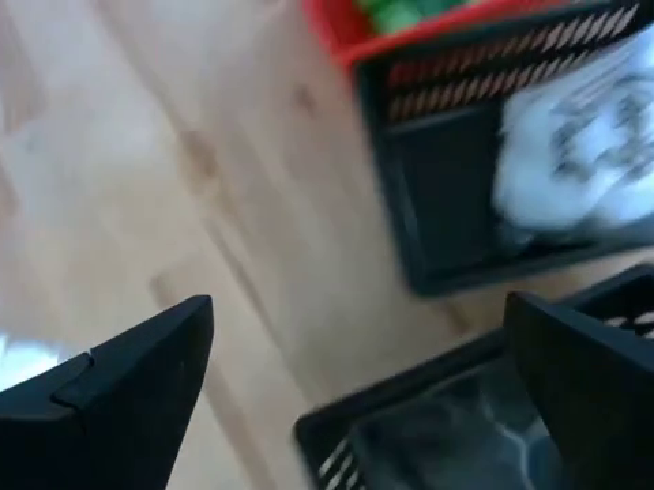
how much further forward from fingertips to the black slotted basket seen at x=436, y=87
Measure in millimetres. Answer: around 139 millimetres
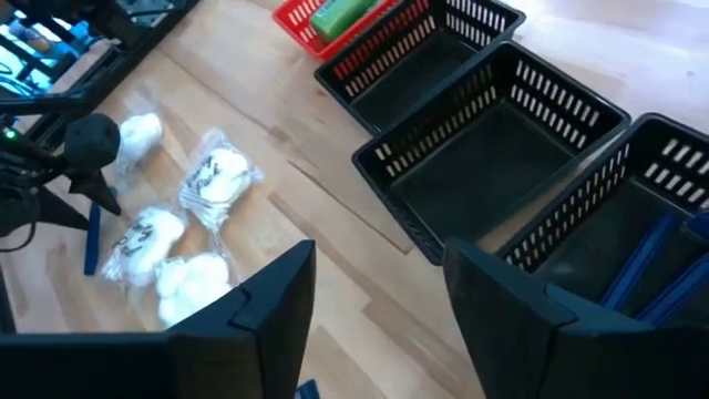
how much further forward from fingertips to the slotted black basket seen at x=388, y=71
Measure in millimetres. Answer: around 303 millimetres
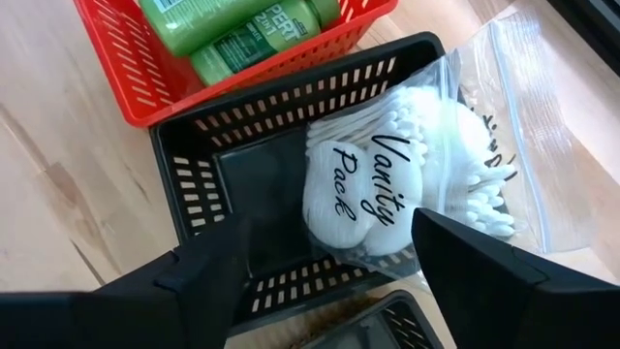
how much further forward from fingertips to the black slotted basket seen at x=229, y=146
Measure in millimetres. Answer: around 101 millimetres
